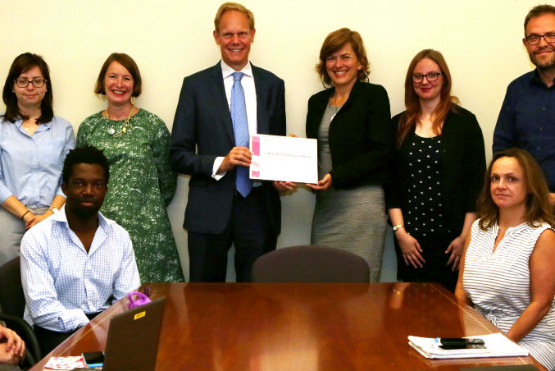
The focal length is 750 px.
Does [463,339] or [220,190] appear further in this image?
[220,190]

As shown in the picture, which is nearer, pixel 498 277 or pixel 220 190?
pixel 498 277

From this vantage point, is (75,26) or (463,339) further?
(75,26)

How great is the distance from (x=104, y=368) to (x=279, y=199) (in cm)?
289

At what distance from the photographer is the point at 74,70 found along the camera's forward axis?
16.6ft

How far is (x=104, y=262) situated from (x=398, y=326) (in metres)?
1.40

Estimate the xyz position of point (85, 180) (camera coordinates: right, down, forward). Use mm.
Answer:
(-861, -20, 3379)

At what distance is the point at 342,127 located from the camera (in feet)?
14.5

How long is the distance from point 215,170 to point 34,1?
186cm

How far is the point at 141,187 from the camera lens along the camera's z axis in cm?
447

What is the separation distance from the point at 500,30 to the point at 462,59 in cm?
31

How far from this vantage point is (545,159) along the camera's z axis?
4.15 meters

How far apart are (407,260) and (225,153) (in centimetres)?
124

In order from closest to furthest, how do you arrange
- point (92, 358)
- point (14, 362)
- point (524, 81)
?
point (92, 358) < point (14, 362) < point (524, 81)

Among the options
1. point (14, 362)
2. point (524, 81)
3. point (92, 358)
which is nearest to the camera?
point (92, 358)

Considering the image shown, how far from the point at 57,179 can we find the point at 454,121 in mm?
2391

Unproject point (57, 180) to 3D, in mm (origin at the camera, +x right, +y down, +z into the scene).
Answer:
(-1319, -31, 4525)

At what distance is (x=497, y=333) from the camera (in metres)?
2.43

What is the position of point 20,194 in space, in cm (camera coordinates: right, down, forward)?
(-152, 5, 444)

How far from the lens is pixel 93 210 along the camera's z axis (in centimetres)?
336

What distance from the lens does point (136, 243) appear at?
446 centimetres

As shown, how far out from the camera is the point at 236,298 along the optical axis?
3088mm

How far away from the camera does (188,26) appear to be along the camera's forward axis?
16.6 ft
